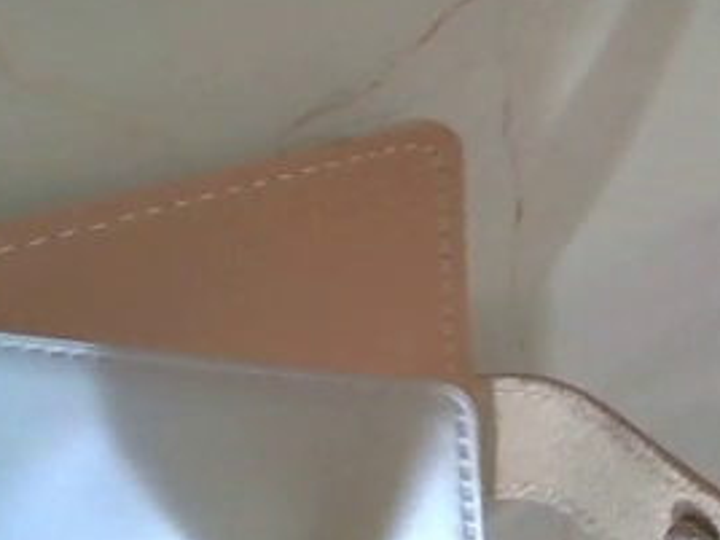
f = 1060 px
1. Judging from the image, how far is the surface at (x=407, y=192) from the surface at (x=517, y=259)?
My estimate is 2.8 centimetres.
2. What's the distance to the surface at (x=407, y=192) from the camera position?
Somewhere near 14.4 centimetres.
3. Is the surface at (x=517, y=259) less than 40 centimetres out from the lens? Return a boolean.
True
